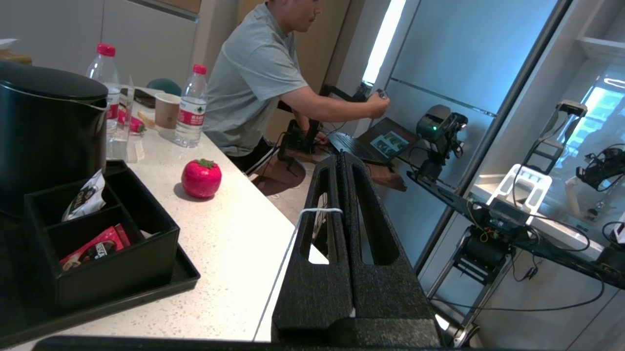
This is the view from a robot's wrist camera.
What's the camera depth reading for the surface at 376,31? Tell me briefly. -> It's about 10.9ft away.
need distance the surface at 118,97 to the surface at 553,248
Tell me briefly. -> I get 4.3ft.
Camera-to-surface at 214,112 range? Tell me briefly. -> About 4.2ft.
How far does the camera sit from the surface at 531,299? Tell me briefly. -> It's 4.0ft away.
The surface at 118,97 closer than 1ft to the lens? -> No.
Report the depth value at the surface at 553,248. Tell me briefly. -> Close to 3.3ft.
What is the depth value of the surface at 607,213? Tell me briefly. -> Close to 4.7ft.
